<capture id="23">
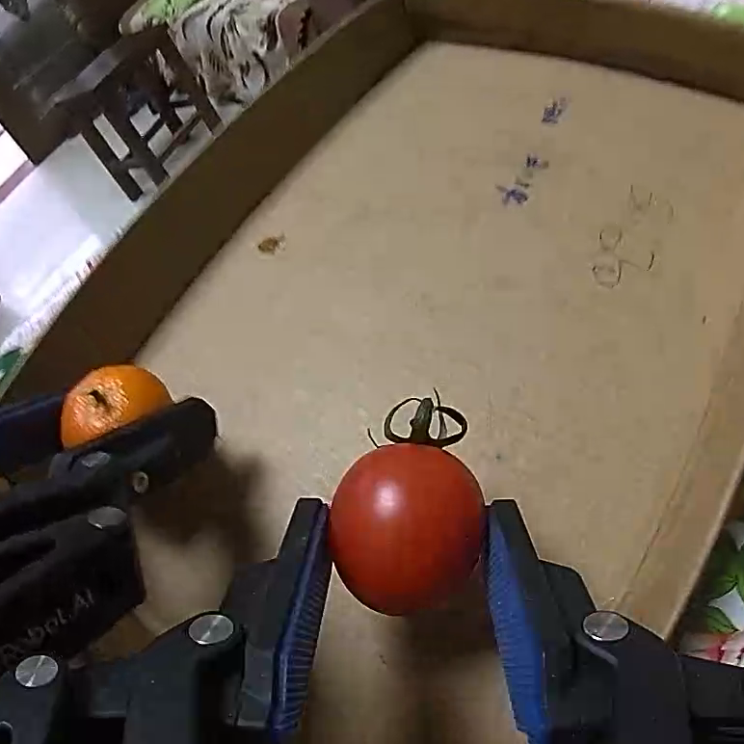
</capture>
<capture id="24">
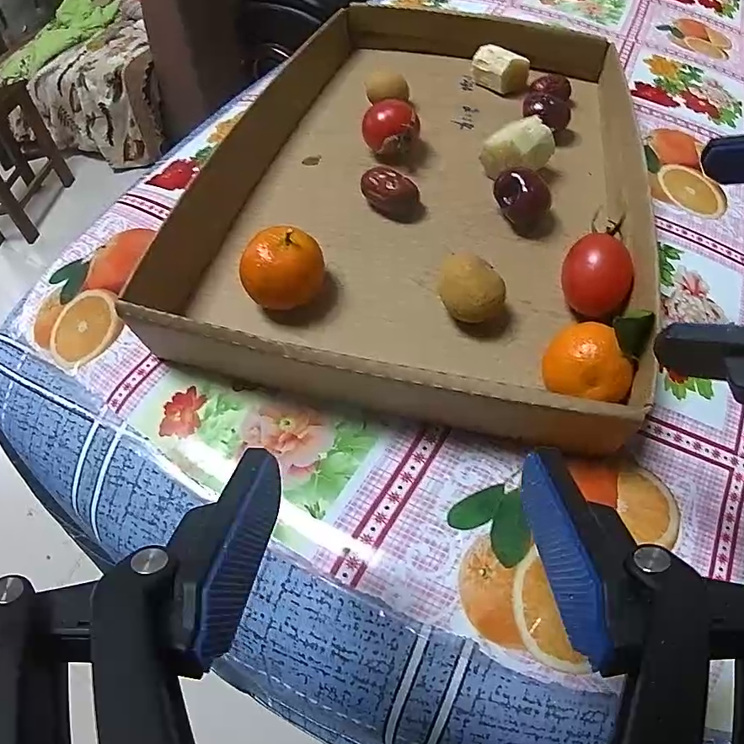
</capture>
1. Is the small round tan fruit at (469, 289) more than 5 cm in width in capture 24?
No
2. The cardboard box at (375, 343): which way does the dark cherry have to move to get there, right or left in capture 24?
Left
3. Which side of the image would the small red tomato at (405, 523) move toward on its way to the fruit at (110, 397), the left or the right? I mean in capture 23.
Left
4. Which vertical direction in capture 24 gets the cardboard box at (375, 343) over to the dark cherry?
Up
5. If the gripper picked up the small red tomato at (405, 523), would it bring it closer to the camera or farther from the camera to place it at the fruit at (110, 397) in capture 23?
Farther
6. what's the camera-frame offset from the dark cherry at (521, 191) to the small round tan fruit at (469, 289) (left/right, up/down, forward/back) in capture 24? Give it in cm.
Left 2.9 cm; down 4.9 cm; back 3.1 cm
